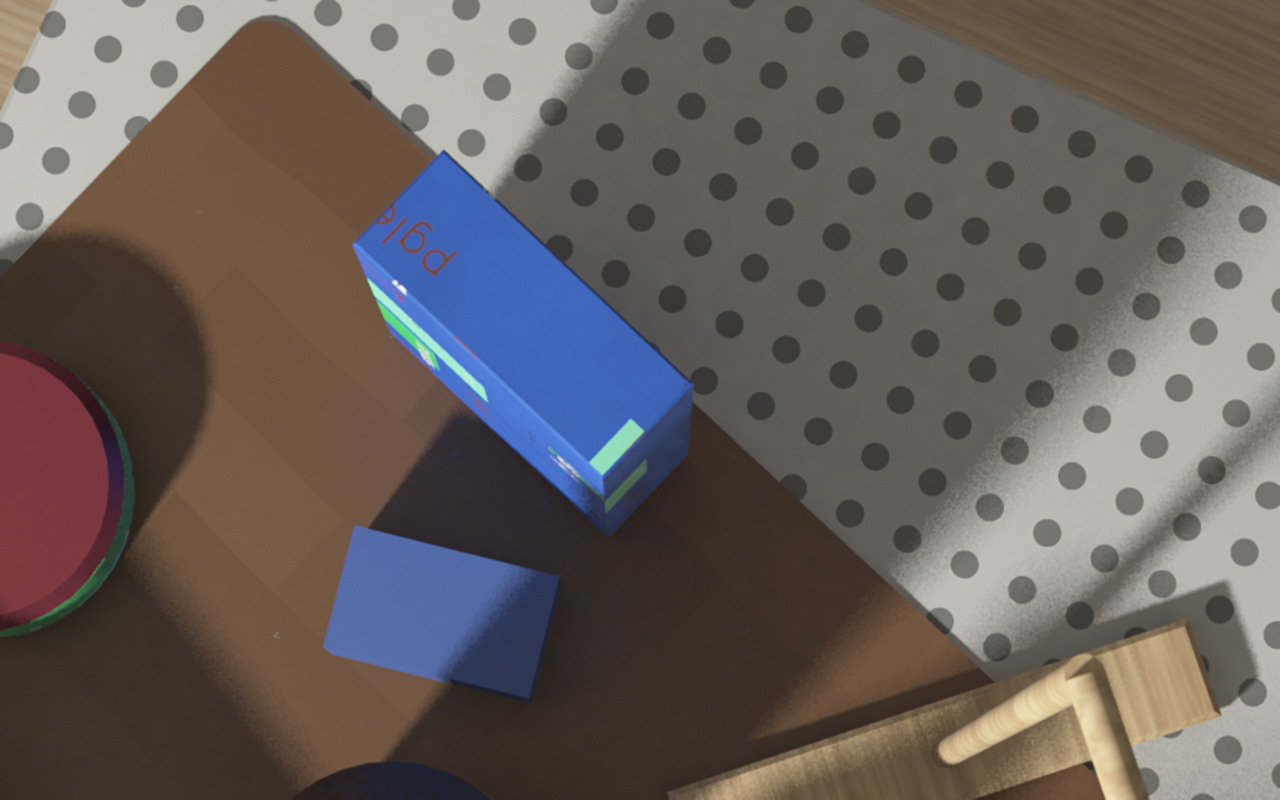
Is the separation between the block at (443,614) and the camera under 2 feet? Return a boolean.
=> False
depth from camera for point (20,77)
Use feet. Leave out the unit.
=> 4.4
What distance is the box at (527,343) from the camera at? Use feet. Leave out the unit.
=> 3.8
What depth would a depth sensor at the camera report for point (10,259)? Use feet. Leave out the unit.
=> 4.4
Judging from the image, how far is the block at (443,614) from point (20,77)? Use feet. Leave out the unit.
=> 0.7
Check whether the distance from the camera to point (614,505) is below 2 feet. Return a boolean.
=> False
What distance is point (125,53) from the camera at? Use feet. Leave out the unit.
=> 4.4
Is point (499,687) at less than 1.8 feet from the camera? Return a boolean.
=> False
